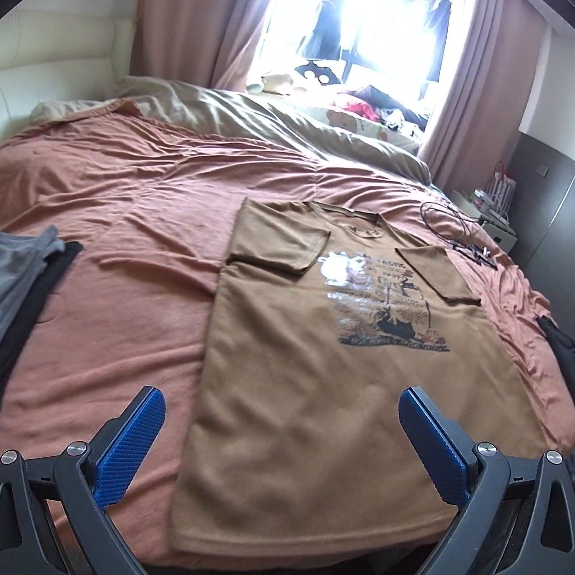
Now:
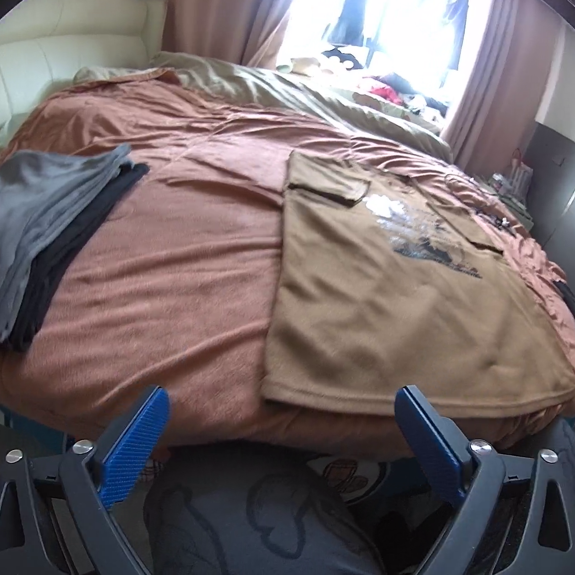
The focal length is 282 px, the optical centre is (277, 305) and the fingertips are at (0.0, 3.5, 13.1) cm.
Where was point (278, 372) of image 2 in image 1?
[183, 524]
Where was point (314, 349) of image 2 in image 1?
[221, 499]
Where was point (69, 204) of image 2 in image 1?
out of view
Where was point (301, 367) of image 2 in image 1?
[207, 516]
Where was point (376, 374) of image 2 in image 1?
[285, 518]
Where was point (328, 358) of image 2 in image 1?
[235, 507]
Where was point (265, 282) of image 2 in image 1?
[182, 411]
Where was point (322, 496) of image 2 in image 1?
out of view
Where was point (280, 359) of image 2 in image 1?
[185, 511]
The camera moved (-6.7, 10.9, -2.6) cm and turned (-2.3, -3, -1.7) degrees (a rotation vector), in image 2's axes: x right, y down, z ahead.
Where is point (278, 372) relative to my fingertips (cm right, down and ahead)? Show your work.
In image 1: (183, 524)
Lens distortion: too large to triangulate
Estimated depth ≈ 19.0 cm
Right of the camera = (x - centre x) * depth / focal length = (278 - 277) * 19.0 / 282 = 0.1 cm
Down from the camera = (y - centre y) * depth / focal length = (372 - 305) * 19.0 / 282 = 4.5 cm
From the fingertips = (right, down, depth) - fingertips = (0.1, 4.5, 19.0) - (0.0, 3.5, 13.1) = (0.1, 1.0, 5.9) cm
If I closed now, would that point be between the fingertips? no
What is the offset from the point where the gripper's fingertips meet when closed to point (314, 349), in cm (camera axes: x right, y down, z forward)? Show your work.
In image 1: (221, 499)
Lens distortion: too large to triangulate
Estimated depth ≈ 21.4 cm
Right of the camera = (x - centre x) * depth / focal length = (314 - 277) * 21.4 / 282 = 2.8 cm
Down from the camera = (y - centre y) * depth / focal length = (349 - 305) * 21.4 / 282 = 3.3 cm
From the fingertips = (right, down, depth) - fingertips = (2.8, 3.3, 21.4) - (0.0, 3.5, 13.1) = (2.8, -0.2, 8.3) cm
If I closed now, would that point be between the fingertips? no
